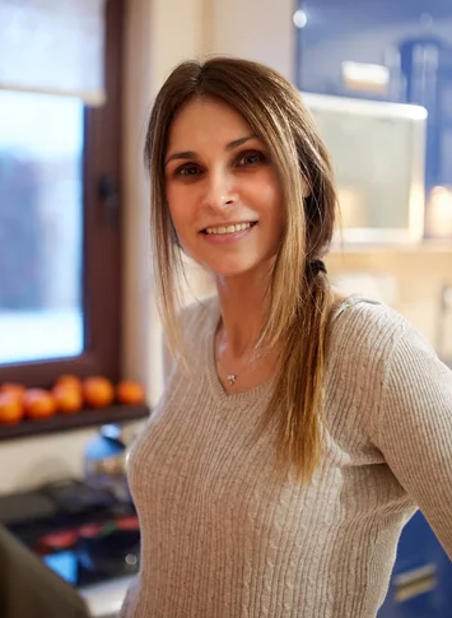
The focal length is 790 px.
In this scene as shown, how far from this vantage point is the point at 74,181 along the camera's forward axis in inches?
88.0

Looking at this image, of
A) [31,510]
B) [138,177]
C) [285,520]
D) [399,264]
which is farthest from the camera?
[399,264]

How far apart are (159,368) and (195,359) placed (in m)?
1.10

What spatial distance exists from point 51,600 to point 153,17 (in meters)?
1.49

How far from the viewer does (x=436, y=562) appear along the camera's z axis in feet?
6.80

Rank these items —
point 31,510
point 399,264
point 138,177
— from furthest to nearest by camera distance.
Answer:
1. point 399,264
2. point 138,177
3. point 31,510

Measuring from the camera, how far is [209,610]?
3.30 ft

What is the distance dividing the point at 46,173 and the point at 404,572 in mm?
1419

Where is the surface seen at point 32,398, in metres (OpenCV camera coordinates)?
(-0.50, 0.23, 2.07)

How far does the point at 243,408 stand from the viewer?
3.42 ft

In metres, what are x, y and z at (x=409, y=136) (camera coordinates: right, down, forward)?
(0.52, -0.49, 2.25)

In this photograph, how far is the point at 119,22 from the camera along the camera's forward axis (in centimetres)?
223

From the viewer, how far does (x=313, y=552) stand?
95 cm

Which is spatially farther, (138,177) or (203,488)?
(138,177)

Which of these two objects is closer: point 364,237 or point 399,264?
point 364,237

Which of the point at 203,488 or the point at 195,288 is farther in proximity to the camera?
the point at 195,288

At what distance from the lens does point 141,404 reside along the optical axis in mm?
2234

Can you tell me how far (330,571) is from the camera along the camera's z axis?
965mm

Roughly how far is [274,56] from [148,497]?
4.27 ft

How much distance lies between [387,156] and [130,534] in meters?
1.23

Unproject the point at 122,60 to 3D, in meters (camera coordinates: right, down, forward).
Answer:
(-0.29, -0.70, 2.25)

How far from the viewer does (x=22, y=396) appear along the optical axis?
2.07 metres

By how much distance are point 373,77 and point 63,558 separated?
1.45 meters
